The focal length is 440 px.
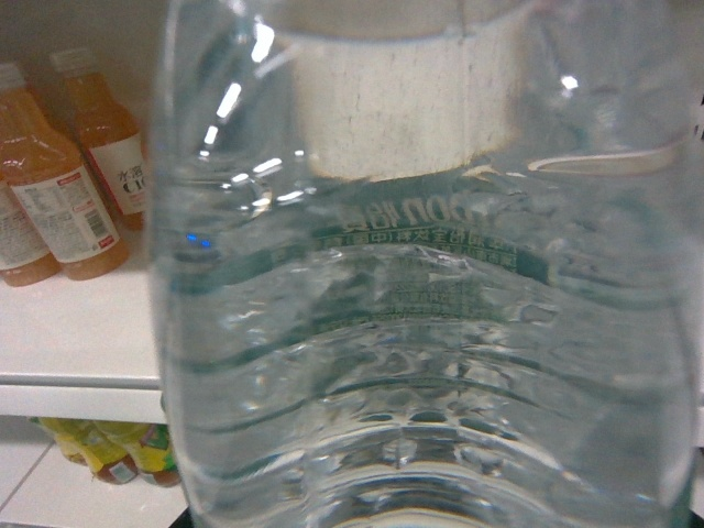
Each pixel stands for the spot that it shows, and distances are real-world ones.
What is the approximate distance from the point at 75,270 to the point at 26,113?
15.1 cm

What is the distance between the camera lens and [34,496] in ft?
2.010

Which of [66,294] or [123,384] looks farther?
[66,294]

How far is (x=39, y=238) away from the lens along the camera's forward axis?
0.455 metres

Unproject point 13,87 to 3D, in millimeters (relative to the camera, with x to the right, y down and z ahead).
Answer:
(-308, -166, 389)

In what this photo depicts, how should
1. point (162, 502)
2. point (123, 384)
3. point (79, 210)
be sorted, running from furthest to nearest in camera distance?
1. point (162, 502)
2. point (79, 210)
3. point (123, 384)

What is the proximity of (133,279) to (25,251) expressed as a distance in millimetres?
120

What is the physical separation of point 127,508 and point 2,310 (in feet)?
1.016

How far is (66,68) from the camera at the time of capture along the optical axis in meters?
0.456

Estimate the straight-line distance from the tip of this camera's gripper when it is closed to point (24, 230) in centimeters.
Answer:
49.4

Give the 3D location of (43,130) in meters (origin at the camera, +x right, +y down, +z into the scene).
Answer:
(-0.292, -0.132, 0.401)

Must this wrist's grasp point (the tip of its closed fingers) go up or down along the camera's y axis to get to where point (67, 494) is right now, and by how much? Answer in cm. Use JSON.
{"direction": "down", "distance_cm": 28.4}

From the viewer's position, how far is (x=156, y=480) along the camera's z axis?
563 millimetres

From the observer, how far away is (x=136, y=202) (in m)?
0.508

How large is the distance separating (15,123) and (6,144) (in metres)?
0.021

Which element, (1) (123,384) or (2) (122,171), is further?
(2) (122,171)

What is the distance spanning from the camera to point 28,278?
18.21 inches

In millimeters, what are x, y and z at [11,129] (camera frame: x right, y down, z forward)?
(-314, -130, 394)

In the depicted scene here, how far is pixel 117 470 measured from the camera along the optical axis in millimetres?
579

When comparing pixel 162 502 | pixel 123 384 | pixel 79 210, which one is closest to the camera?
pixel 123 384

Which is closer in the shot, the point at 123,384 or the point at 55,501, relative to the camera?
the point at 123,384

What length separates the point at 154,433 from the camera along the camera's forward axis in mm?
538

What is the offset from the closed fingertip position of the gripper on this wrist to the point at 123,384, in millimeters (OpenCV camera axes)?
(-185, 60, 224)

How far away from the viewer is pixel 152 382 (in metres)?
0.314

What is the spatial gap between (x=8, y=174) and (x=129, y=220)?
13.2 centimetres

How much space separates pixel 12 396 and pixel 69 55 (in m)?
0.342
